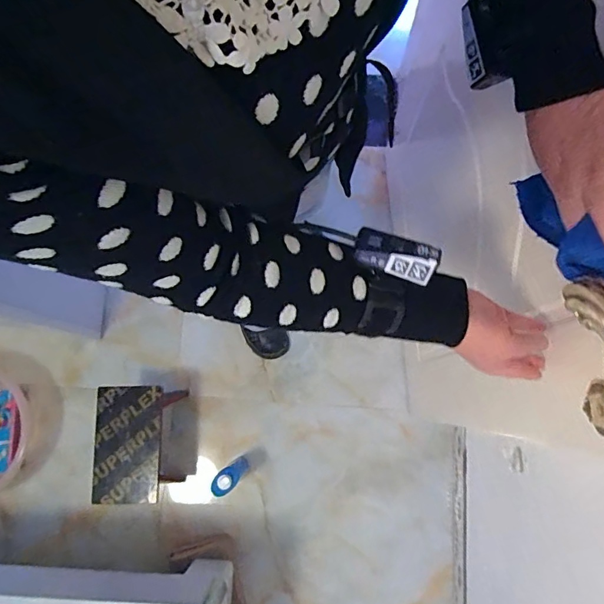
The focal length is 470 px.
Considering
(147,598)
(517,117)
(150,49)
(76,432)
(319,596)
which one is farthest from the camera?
(76,432)

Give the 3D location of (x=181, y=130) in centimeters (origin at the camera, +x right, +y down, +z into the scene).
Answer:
(-5.8, -8.2, 22.6)

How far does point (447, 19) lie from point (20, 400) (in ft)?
4.340

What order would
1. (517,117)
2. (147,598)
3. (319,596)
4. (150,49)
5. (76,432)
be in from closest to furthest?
(150,49)
(517,117)
(147,598)
(319,596)
(76,432)

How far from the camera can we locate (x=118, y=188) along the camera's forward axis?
0.250 m

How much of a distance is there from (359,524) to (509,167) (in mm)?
995

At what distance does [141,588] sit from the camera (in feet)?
2.995

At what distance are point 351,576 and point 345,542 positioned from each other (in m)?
0.077

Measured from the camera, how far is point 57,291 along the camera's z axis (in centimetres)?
110.7

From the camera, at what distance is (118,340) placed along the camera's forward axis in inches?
50.90

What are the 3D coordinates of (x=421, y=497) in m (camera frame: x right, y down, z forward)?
(0.303, 0.494, 1.191)

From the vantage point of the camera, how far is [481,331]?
1.415ft

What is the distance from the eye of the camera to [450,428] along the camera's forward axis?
1.263 m

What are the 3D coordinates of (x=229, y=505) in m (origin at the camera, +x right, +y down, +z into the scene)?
(-0.196, 0.555, 1.279)

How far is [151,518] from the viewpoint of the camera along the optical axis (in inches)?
49.65

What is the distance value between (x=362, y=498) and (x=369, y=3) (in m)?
1.195

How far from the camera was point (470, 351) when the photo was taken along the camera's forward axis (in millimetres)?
444

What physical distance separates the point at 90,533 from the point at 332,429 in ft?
2.280

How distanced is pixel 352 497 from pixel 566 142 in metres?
1.093

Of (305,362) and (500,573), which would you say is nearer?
(500,573)

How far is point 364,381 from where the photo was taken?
1296 mm

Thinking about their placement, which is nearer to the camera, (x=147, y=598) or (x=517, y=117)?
(x=517, y=117)

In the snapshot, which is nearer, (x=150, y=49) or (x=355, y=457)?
(x=150, y=49)
